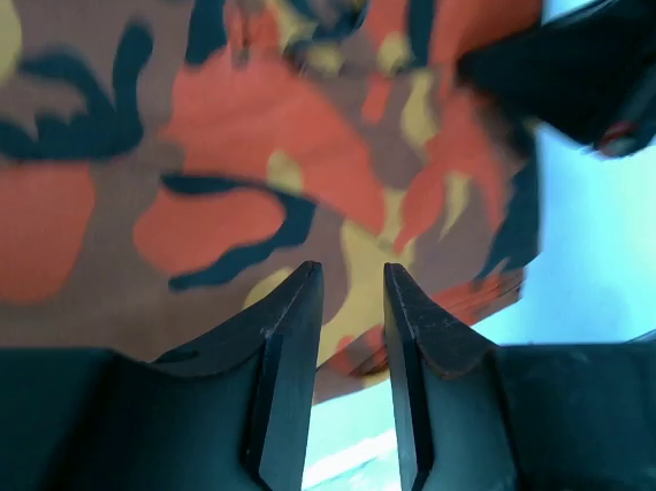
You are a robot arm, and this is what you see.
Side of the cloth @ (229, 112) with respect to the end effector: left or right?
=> left
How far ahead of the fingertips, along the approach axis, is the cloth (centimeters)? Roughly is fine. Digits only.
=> 7
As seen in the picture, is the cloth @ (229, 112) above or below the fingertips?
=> above
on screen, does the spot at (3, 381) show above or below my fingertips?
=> below
